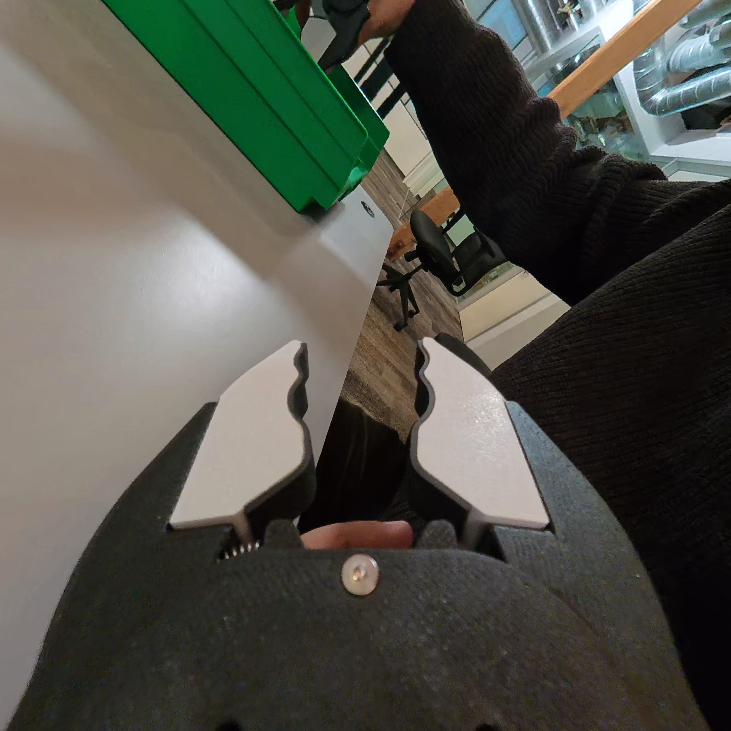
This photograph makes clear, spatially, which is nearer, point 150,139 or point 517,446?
point 517,446

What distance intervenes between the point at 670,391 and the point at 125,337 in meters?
0.331

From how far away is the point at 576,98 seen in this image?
209.9 cm

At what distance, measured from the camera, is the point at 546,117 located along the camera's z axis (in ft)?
1.062

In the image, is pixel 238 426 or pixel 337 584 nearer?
pixel 337 584

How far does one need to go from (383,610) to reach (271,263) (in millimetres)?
246

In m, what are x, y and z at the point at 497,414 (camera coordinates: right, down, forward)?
(0.037, 0.014, 0.086)

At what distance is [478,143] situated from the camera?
34.4cm

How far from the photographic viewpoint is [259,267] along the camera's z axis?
230 millimetres

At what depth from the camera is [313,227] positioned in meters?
0.339

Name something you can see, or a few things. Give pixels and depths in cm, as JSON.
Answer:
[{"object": "dark sleeve", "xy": [474, 138], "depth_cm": 34.4}, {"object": "black office chair", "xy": [431, 249], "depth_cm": 184.9}, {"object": "green bin", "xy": [257, 91], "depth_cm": 26.2}, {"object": "grey table", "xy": [118, 277], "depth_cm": 14.7}, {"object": "wood-look floor", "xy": [379, 356], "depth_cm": 183.7}]

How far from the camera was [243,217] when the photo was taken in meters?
0.248

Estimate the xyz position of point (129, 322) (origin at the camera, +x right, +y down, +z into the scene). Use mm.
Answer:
(-108, -20, 140)

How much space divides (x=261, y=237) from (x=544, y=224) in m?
0.313

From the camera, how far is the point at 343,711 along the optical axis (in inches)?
1.48

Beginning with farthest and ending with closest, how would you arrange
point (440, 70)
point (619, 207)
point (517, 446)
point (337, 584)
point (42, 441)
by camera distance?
point (440, 70), point (619, 207), point (42, 441), point (517, 446), point (337, 584)

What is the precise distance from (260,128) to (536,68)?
19.241 feet

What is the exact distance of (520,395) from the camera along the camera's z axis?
10.64 inches
